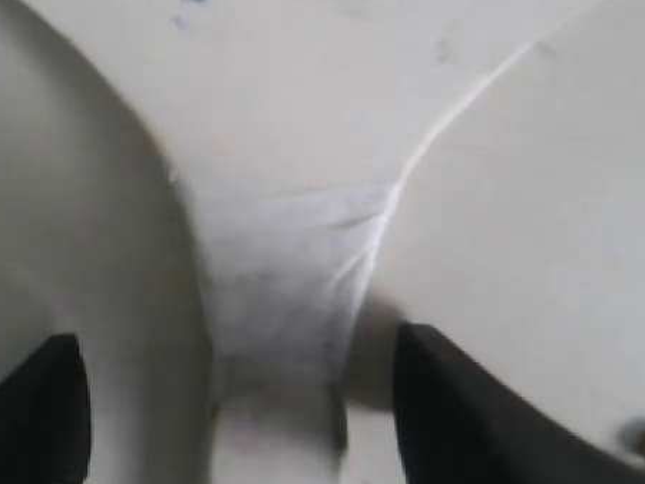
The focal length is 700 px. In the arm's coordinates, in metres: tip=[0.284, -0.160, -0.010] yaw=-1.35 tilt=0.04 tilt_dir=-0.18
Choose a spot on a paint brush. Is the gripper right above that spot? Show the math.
Paint brush: pixel (277, 83)
Where the gripper would land: (242, 380)
Offset right in the picture: about 0.004 m
Offset up in the picture: about 0.051 m
Picture right, in the arm's axes = (cos(yaw), sin(yaw)) = (cos(-1.35), sin(-1.35)) = (0.219, -0.976)
Picture up, in the arm's axes = (-sin(yaw), cos(yaw)) = (0.976, 0.219)
Move = offset right * picture right + offset up * picture up = 0.004 * (0.219, -0.976) + 0.051 * (0.976, 0.219) = (0.051, 0.007) m
Goal = tip + move = (0.284, -0.160) + (0.051, 0.007) = (0.335, -0.153) m
Distance to move = sqrt(0.051^2 + 0.007^2) = 0.051 m
Lined up (within 0.02 m)? 0.051 >= 0.02, so no
